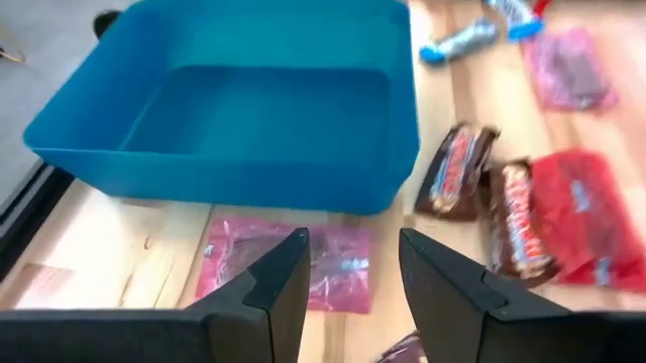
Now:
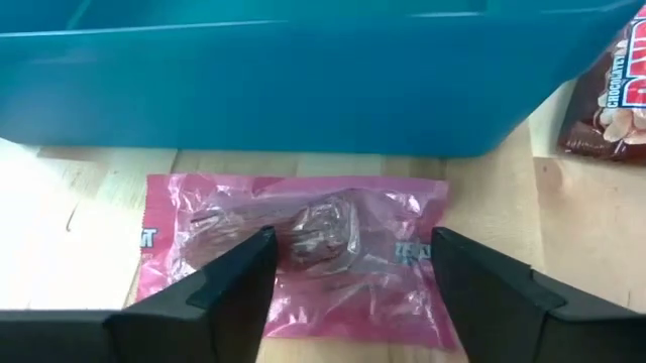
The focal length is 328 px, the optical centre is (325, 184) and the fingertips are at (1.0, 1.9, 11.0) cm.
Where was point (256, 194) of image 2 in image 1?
[266, 230]
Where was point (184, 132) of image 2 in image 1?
[218, 195]
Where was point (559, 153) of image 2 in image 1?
[415, 214]
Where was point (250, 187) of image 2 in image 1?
[263, 226]
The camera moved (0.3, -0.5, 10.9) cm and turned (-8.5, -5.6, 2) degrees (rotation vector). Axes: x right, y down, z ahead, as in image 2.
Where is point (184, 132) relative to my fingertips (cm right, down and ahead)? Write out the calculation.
Match in image 1: (218, 195)
Lens distortion: small
Without the rotation = (218, 195) rotated by (8.5, 5.6, -2) degrees = (252, 150)
Parallax in x = 252 - 184 = 68 px
Pixels from centre = 252 - 325 = -73 px
Depth = (focal length * move right - pixels from centre * move ahead) / parallax = (328 * 0.3 - (-73) * 10.9) / 68 = (98.4 - (-795.7)) / 68 = 894.1 / 68 = 13.1 cm
Right of the camera = (x - centre x) * depth / focal length = (184 - 325) * 13.1 / 328 = -5.6 cm
Down from the camera = (y - centre y) * depth / focal length = (132 - 184) * 13.1 / 328 = -2.1 cm
From the fingertips = (right, down, depth) - fingertips = (-5.6, -2.1, 13.1) - (1.0, 1.9, 11.0) = (-6.6, -4.0, 2.1) cm
Between the fingers? no
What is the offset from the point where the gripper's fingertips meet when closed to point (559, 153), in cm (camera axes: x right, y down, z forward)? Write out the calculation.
Match in image 1: (415, 214)
Lens distortion: small
Without the rotation = (415, 214) rotated by (8.5, 5.6, -2) degrees = (451, 162)
Parallax in x = 451 - 559 = -108 px
Pixels from centre = 451 - 325 = 126 px
Depth = (focal length * move right - pixels from centre * move ahead) / parallax = (328 * 0.3 - 126 * 10.9) / (-108) = (98.4 - 1373.4) / (-108) = -1275 / (-108) = 11.8 cm
Right of the camera = (x - centre x) * depth / focal length = (559 - 325) * 11.8 / 328 = 8.4 cm
Down from the camera = (y - centre y) * depth / focal length = (153 - 184) * 11.8 / 328 = -1.1 cm
From the fingertips = (right, down, depth) - fingertips = (8.4, -1.1, 11.8) - (1.0, 1.9, 11.0) = (7.4, -3.0, 0.8) cm
Between the fingers? no
